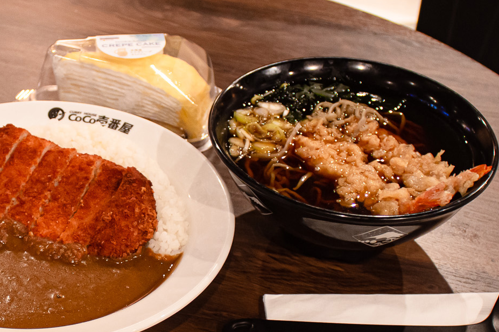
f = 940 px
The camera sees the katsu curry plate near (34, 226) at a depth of 66.1 centimeters.
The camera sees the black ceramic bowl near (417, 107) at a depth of 69.9 centimeters.
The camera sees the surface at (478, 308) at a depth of 62.6 centimeters.
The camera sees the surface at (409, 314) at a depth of 62.3 centimeters.
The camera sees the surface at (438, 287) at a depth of 65.4 centimeters.
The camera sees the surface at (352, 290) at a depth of 65.2 centimeters.
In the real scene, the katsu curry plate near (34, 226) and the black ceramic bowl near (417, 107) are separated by 29.9 centimeters, point to point.
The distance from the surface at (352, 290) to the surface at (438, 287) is 6.1 centimeters.
